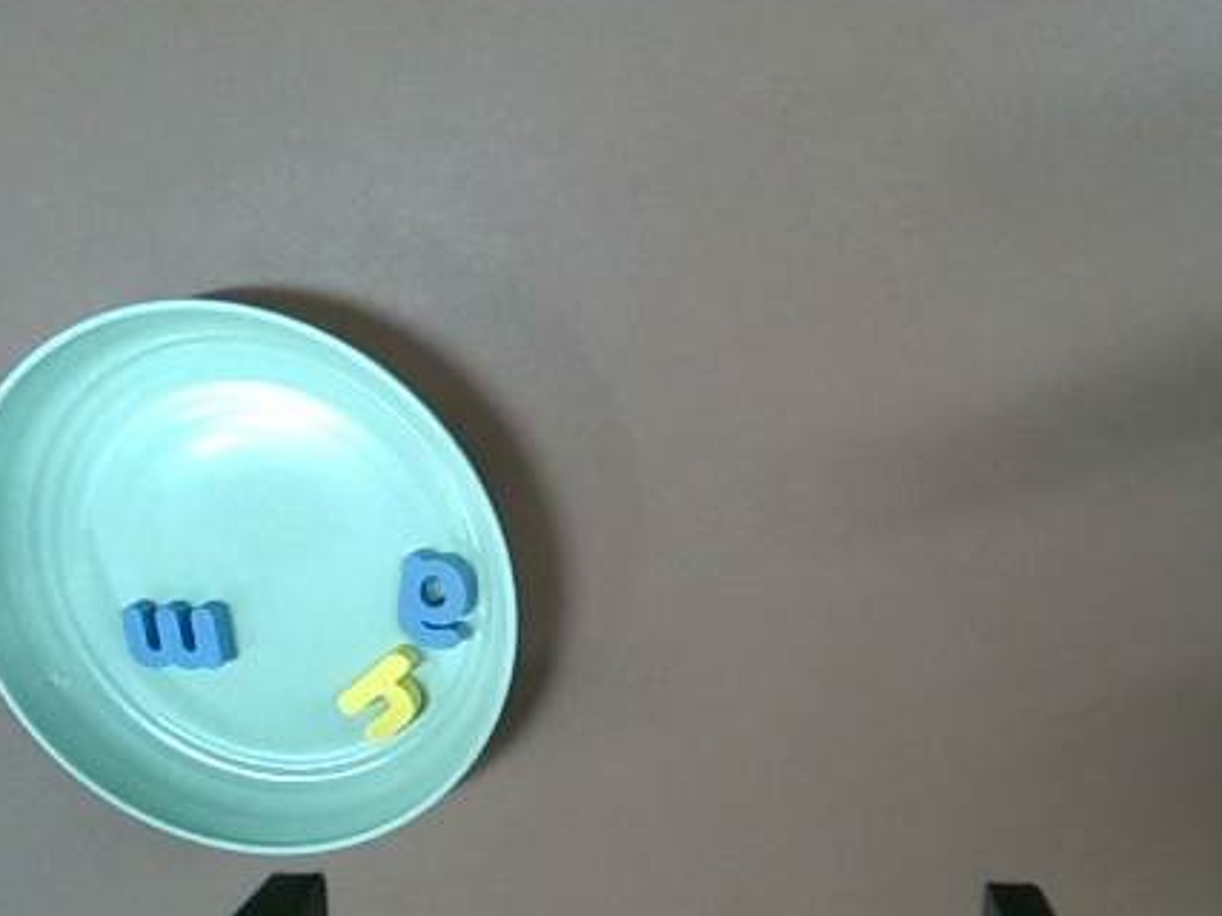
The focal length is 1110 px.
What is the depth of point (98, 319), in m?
0.35
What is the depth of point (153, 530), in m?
0.39
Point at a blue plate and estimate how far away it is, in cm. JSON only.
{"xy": [213, 522], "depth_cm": 39.0}
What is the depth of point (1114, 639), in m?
0.38
